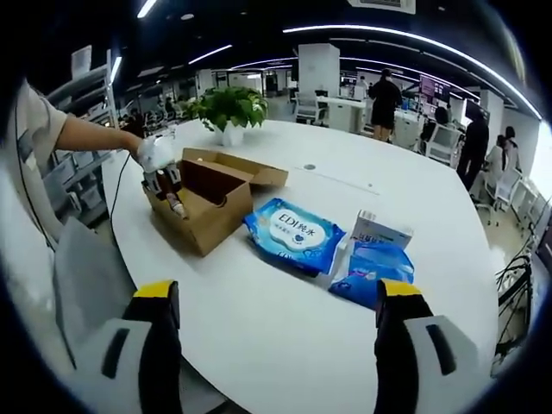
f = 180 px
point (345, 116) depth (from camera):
2.71m
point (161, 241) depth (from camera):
0.35m
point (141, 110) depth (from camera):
4.31m
